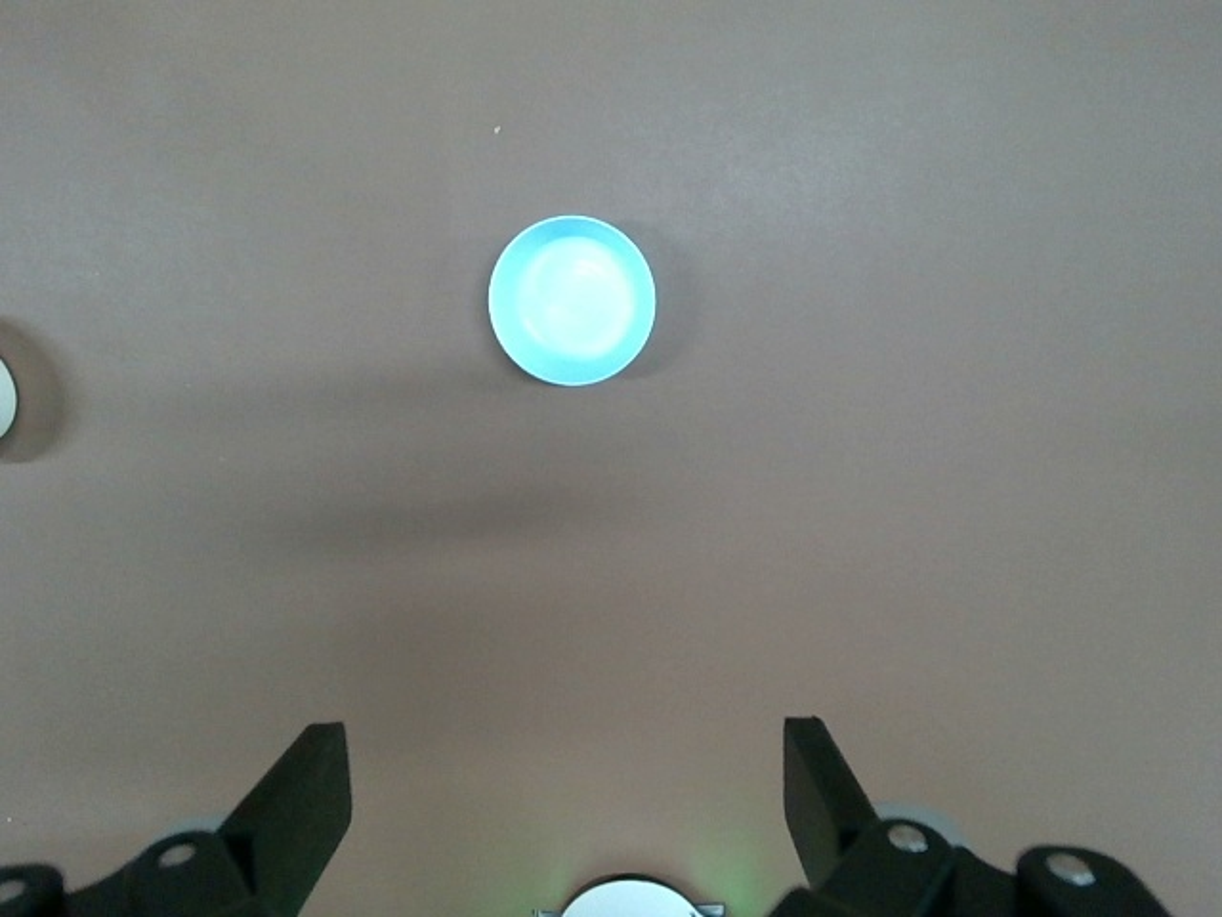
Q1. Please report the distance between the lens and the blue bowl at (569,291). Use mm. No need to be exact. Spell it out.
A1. Five hundred sixty-three millimetres

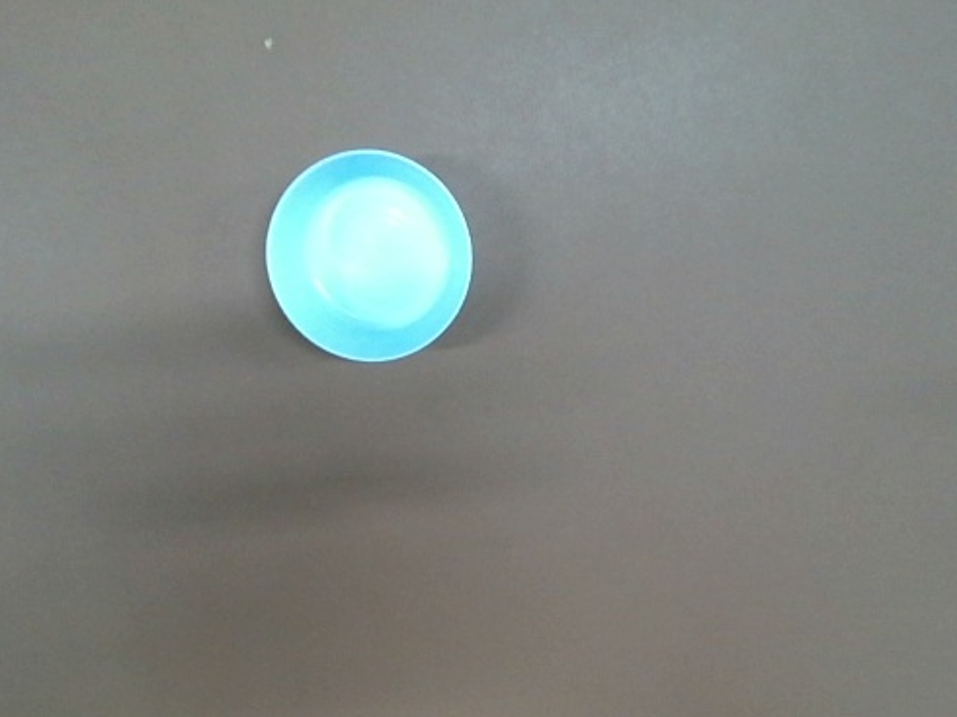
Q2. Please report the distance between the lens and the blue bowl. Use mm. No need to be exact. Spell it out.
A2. Four hundred seventy-two millimetres

